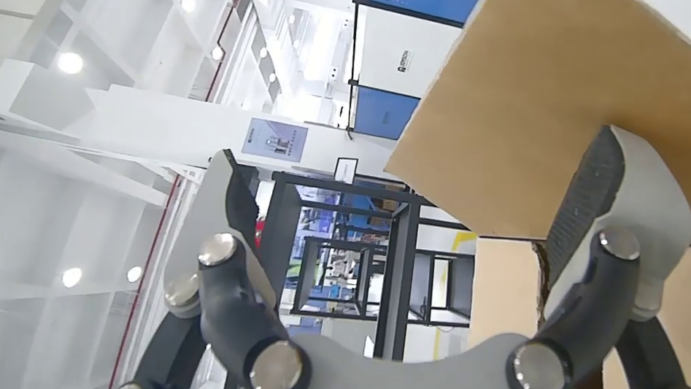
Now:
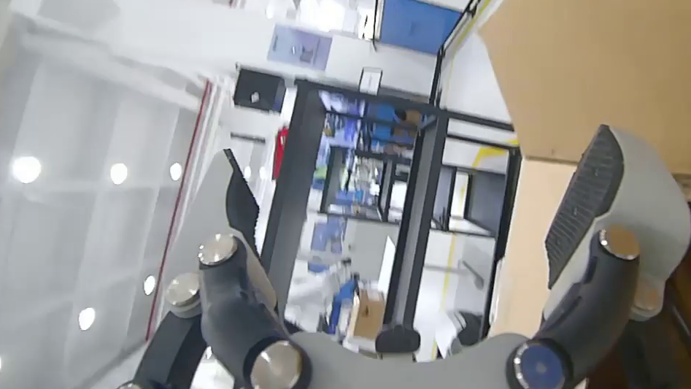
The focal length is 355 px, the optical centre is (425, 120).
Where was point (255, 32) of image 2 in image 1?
[230, 125]
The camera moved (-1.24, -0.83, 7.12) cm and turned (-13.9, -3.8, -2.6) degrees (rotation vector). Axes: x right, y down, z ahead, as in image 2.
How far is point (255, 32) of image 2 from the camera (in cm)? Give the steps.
In image 1: (230, 125)
Lens distortion: small
Without the rotation = (230, 125) rotated by (13.9, 3.8, 2.6) degrees = (257, 30)
Disparity in x = 257 - 255 = 2 px, too small to triangulate
Depth ~ 371.2 cm
